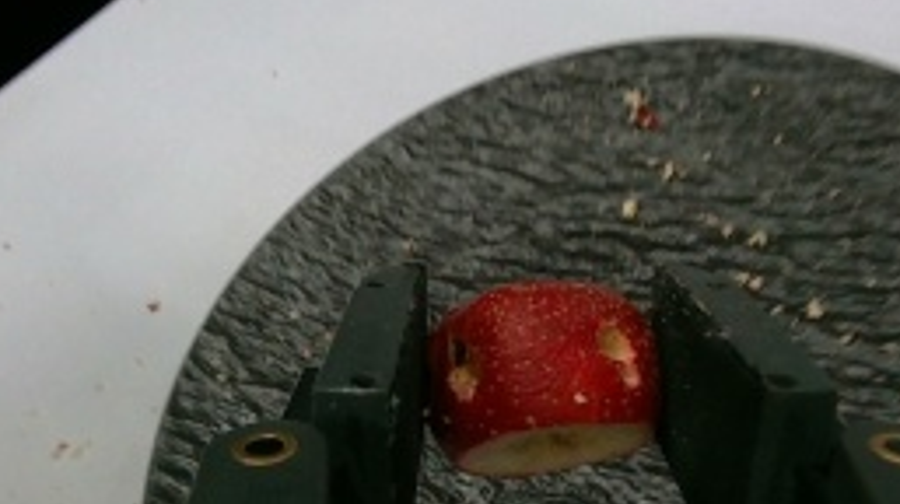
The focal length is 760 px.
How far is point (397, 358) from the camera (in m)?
0.081
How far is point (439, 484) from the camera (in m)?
0.169
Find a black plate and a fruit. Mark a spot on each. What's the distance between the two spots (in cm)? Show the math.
Black plate: at (824, 183), depth ~ 17.4 cm
Fruit: at (541, 358), depth ~ 9.1 cm
Gap in the image plane ~ 7.8 cm
Depth gap = 17.4 - 9.1 = 8.3 cm
Distance = sqrt(gap in the image plane**2 + depth gap**2) = sqrt(7.8**2 + 8.3**2) = 11.4 cm
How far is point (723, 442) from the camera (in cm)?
8.1
